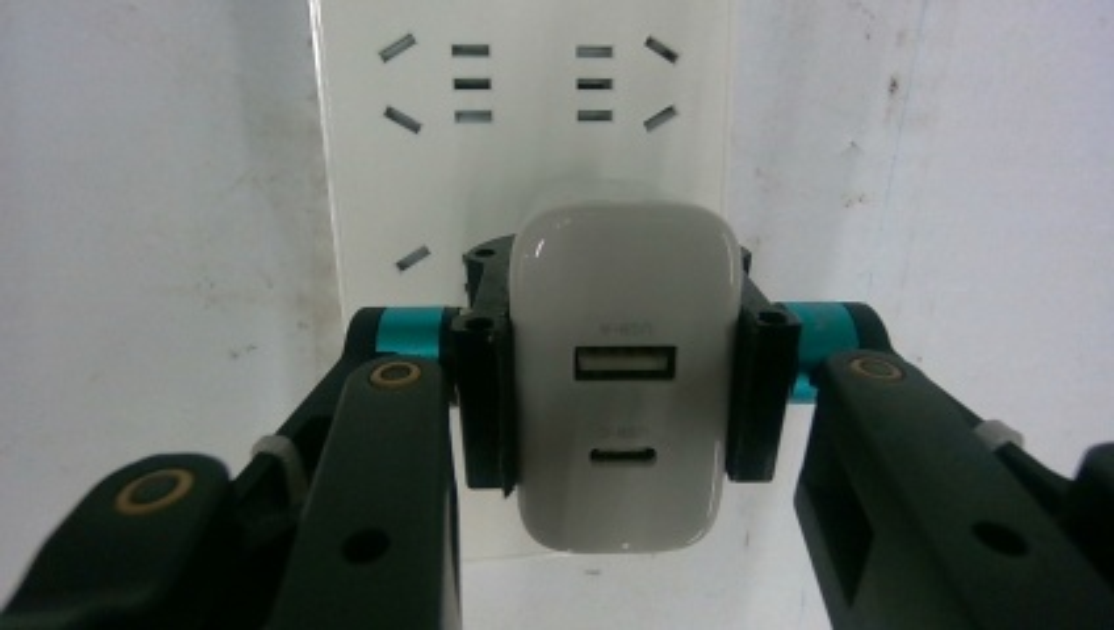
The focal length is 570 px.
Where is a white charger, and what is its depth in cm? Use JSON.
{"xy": [623, 269], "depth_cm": 8.0}
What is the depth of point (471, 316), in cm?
8.2
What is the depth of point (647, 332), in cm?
8.2
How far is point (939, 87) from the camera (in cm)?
15.9
